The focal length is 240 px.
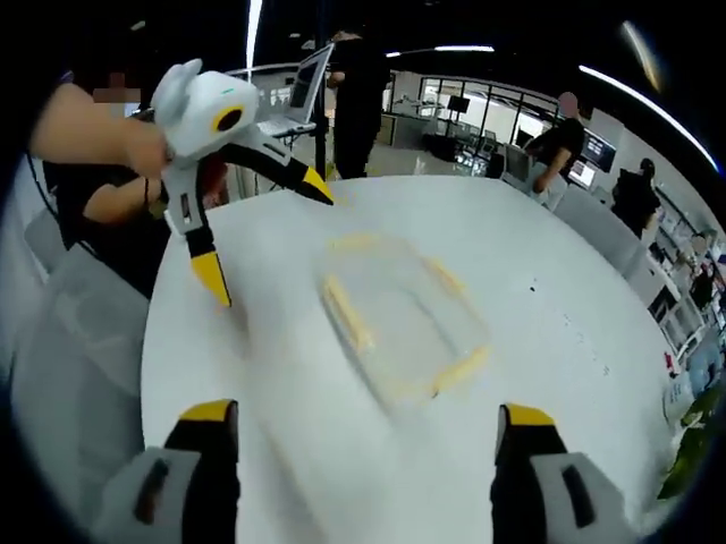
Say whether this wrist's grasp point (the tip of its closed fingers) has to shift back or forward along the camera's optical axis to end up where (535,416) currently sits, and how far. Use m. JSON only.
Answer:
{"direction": "back", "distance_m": 0.056}

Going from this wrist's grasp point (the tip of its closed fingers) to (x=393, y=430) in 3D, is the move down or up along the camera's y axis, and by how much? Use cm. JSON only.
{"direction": "down", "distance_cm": 7.2}

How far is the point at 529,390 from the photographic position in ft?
0.70

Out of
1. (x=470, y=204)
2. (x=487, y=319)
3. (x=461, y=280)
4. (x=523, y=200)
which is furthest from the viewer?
(x=523, y=200)

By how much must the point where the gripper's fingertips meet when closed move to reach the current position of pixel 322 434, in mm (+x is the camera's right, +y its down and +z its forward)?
(-48, 73, 53)

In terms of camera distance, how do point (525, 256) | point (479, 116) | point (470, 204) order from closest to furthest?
point (525, 256), point (470, 204), point (479, 116)

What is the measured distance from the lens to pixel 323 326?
264 mm

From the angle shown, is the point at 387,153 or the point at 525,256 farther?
the point at 387,153

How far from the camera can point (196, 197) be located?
14.9 cm

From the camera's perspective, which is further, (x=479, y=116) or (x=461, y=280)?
(x=479, y=116)

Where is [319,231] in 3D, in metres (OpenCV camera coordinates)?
(-0.078, -0.101, 0.399)

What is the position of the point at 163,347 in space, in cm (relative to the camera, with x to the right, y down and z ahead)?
(-25.2, 7.2, 21.4)

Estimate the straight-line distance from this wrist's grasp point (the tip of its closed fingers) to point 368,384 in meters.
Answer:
0.10

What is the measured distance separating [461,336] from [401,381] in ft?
0.32

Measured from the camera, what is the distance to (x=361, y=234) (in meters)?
0.40

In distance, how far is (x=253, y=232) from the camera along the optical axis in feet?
1.28

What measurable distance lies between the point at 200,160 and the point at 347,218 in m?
0.31

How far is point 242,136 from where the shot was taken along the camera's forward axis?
0.554 ft

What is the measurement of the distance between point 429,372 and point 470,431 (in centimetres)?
7.8

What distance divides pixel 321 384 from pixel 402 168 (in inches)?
141.58

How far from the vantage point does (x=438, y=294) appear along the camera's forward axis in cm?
31.3

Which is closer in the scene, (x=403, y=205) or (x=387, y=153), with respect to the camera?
(x=403, y=205)

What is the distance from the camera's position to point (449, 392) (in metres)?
0.22

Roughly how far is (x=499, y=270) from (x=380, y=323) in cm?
24.8

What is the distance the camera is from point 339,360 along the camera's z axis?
236 mm

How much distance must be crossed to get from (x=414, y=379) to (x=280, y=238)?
304mm

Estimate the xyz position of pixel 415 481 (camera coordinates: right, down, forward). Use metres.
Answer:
(0.044, 0.165, 0.153)
